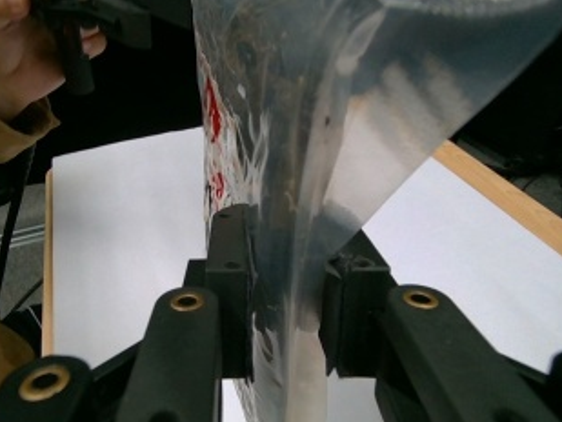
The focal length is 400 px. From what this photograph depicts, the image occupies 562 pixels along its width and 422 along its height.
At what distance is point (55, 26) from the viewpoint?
288 mm

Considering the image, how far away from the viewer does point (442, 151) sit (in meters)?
0.596

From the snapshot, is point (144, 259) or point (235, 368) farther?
point (144, 259)

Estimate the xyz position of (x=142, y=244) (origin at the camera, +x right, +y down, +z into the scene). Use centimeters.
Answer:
(-15.7, 3.8, 43.5)

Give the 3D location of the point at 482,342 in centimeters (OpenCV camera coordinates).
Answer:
(3.1, 2.0, 6.4)

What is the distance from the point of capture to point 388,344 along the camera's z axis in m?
0.074

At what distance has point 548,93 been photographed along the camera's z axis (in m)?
1.437

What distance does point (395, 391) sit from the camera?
7.2 cm

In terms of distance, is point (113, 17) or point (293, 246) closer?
point (293, 246)

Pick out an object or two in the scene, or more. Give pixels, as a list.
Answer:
- clear film [333,128]

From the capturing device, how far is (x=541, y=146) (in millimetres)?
1549

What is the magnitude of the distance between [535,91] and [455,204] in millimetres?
1248

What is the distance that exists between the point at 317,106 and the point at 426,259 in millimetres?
392

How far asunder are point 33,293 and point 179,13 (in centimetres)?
118.3

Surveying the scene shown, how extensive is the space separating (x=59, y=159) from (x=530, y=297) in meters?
0.605

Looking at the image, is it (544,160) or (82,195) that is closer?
(82,195)

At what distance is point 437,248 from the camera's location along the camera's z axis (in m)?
0.438

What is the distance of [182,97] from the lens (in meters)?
1.280
